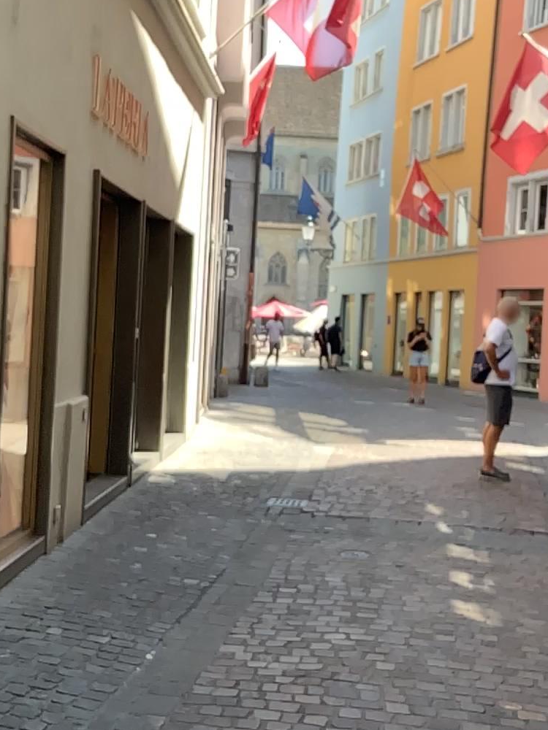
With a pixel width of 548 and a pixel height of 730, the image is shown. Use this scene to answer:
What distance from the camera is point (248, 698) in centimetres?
444

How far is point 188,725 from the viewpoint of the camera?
4.11 meters

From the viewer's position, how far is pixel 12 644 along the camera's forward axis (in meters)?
4.92

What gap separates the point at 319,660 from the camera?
4991 mm
